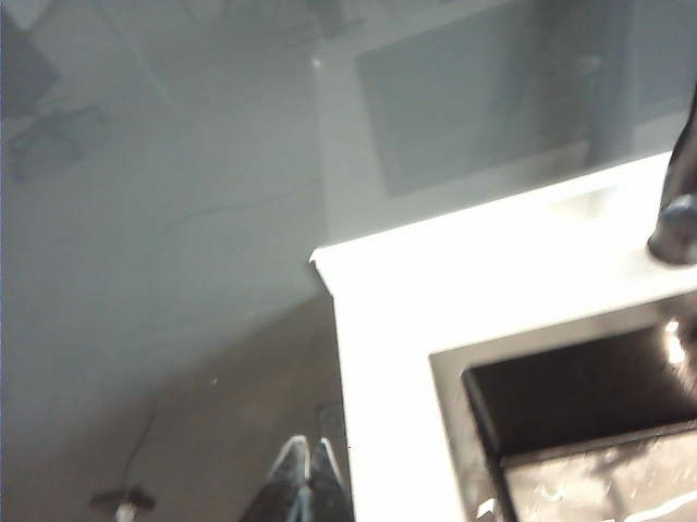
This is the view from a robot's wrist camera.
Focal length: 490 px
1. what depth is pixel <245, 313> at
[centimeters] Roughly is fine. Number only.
58
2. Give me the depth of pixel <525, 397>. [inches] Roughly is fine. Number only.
19
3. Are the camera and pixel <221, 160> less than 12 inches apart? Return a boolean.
False
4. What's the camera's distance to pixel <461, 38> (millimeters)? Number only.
374
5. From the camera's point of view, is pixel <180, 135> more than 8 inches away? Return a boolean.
True
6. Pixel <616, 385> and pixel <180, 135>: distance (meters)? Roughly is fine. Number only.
0.45
